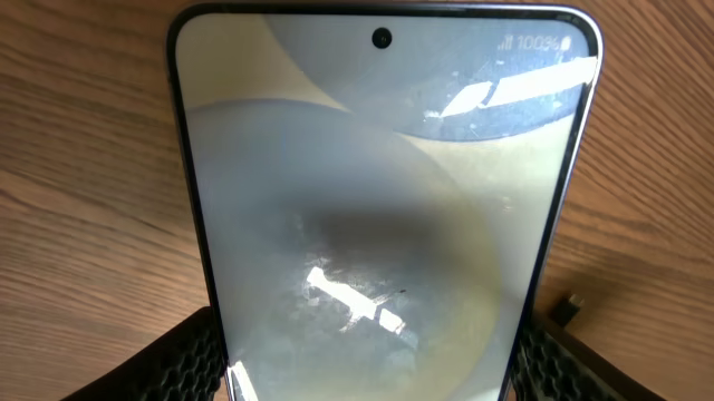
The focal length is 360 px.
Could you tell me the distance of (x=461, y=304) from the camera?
0.084 m

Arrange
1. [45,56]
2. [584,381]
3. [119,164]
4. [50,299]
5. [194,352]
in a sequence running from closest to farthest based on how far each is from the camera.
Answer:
[584,381], [194,352], [45,56], [119,164], [50,299]

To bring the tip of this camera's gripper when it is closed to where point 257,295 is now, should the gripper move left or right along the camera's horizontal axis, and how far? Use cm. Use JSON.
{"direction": "left", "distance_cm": 2.3}

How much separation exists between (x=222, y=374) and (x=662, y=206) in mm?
273

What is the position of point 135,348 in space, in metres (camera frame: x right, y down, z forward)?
(-0.127, 0.084, 0.204)

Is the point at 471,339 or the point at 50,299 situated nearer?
the point at 471,339

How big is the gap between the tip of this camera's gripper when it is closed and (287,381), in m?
0.023

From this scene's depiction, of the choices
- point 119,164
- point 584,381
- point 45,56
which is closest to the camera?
point 584,381

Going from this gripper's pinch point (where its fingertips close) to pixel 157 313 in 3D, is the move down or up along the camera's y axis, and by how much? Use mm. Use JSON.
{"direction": "down", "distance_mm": 28}

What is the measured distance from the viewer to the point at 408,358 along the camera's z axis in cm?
9.1

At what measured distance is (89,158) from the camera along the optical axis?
155mm

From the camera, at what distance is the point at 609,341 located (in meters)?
0.288

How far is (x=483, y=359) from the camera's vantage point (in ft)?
0.294

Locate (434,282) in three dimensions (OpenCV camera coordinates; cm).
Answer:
(1.7, 1.8, 8.2)

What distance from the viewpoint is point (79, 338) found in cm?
19.4

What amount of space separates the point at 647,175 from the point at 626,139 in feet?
0.111

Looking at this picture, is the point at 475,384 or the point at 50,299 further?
the point at 50,299

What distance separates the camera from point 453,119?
0.067 metres

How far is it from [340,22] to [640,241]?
0.272 metres

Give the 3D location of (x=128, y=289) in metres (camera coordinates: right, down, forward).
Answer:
(-0.119, 0.046, 0.187)

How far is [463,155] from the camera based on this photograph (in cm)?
6.9

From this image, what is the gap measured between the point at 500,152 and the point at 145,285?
0.189 meters

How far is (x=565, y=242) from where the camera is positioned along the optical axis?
0.752 feet

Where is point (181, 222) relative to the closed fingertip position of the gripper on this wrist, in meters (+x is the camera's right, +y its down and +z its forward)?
(-0.085, -0.024, 0.080)

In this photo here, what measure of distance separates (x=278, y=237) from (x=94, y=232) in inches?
5.54

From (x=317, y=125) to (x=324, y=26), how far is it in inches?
0.67

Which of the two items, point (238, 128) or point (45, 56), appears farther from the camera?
point (45, 56)
